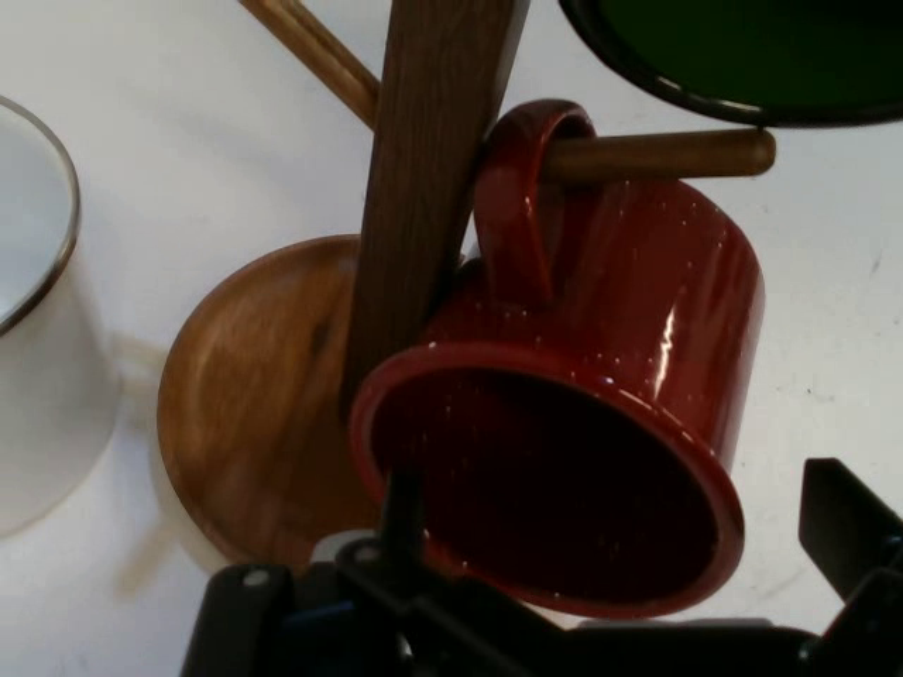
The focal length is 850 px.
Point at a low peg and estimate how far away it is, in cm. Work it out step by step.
Pixel: (665, 151)
Edge pixels: (544, 161), (775, 151)
Span in pixels = √((775 − 544)² + (161 − 151)²) = 231 px
True span ≈ 4.8 cm
Depth = focal length × true span / span in pixels = 850 × 4.8 / 231 = 17.7 cm
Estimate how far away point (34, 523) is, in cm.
27.6
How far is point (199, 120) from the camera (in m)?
0.389
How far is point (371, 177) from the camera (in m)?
0.199
